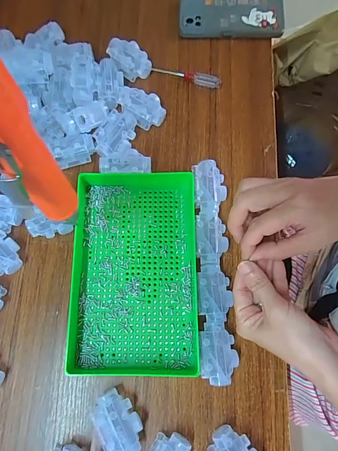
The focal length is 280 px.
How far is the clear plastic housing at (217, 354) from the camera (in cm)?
33.0
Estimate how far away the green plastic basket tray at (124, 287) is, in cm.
35.0
